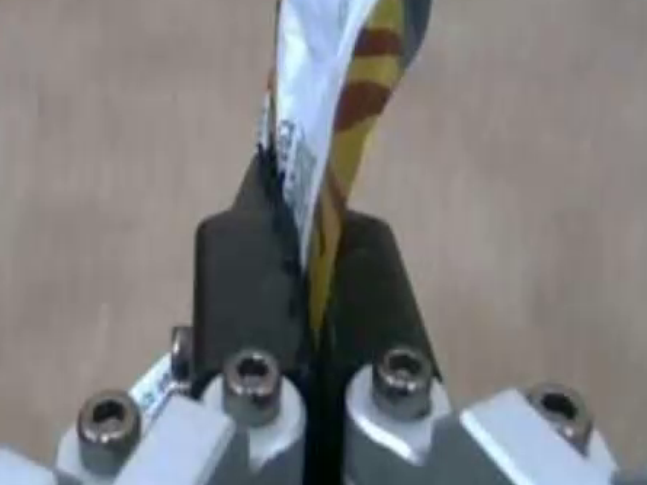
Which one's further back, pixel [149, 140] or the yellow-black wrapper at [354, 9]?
Pixel [149, 140].
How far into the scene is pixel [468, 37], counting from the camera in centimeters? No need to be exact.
71 centimetres.
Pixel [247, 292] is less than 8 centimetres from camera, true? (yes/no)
No.
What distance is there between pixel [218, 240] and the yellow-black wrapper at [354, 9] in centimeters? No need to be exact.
4 centimetres.
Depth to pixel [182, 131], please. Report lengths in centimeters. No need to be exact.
57 centimetres.
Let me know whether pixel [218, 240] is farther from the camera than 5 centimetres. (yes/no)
Yes.
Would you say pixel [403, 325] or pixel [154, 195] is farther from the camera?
Pixel [154, 195].
